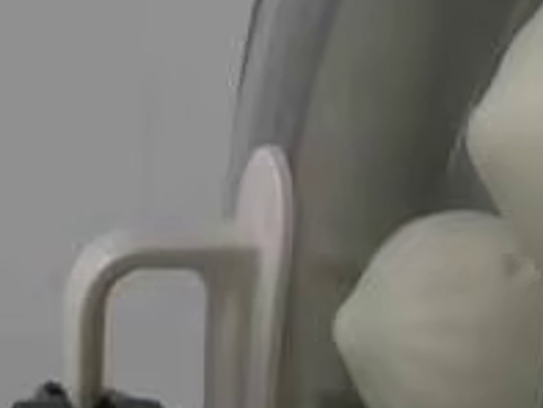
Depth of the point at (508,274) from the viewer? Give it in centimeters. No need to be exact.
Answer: The depth is 28 cm.
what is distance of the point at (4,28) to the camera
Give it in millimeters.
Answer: Estimated at 499 mm.
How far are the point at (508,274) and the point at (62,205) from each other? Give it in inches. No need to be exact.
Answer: Best guess: 12 in.
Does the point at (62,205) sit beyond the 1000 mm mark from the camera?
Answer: no
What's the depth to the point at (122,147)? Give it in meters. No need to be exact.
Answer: Approximately 0.52 m.
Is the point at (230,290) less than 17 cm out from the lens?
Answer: no
